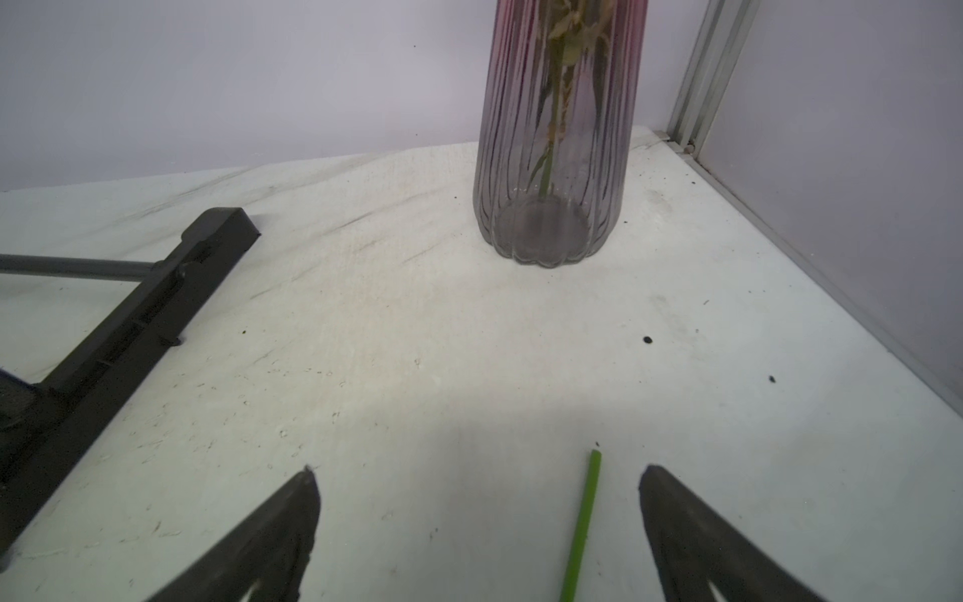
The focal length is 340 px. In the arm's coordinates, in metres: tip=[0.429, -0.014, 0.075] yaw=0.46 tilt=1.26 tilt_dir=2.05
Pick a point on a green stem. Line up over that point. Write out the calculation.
Green stem: at (580, 536)
Where the gripper would land: (482, 540)
Gap right in the image ≈ 0.039 m
Gap up in the image ≈ 0.002 m
Image right, in the arm's axes = (cos(yaw), sin(yaw)) = (cos(0.46), sin(0.46)) = (0.896, 0.444)
Image up, in the arm's axes = (-sin(yaw), cos(yaw)) = (-0.444, 0.896)
Move = gap right * image right + gap up * image up = 0.039 * (0.896, 0.444) + 0.002 * (-0.444, 0.896) = (0.034, 0.019) m
Goal = tip + move = (0.429, -0.014) + (0.034, 0.019) = (0.463, 0.005) m
Distance to move = sqrt(0.034^2 + 0.019^2) = 0.039 m
Already lined up (within 0.02 m)? 0.039 >= 0.02, so no
